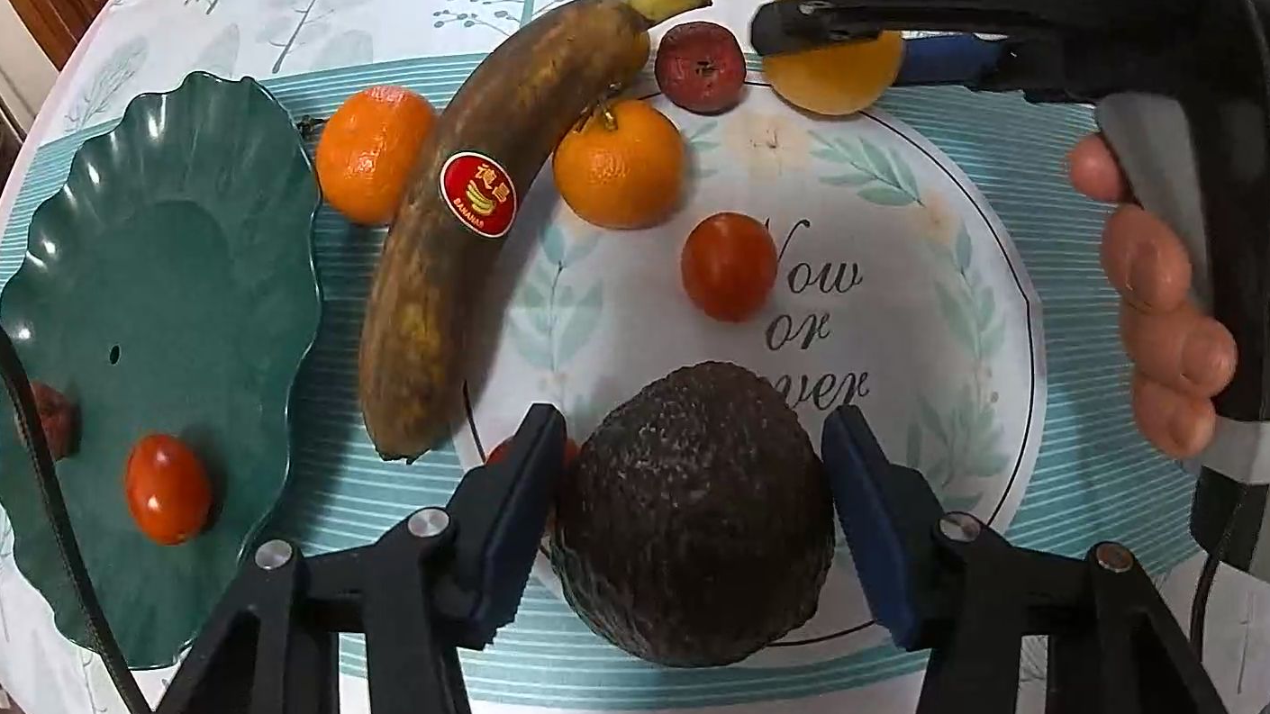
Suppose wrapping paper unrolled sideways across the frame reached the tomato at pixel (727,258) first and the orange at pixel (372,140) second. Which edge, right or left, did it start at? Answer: right
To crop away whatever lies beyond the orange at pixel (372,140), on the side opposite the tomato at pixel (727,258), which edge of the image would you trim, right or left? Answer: left
